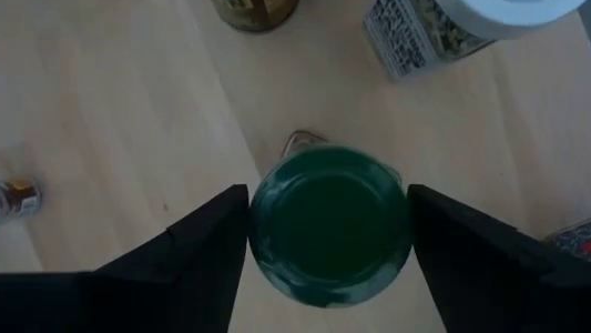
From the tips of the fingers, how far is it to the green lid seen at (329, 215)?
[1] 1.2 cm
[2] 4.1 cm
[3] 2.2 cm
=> [3] 2.2 cm
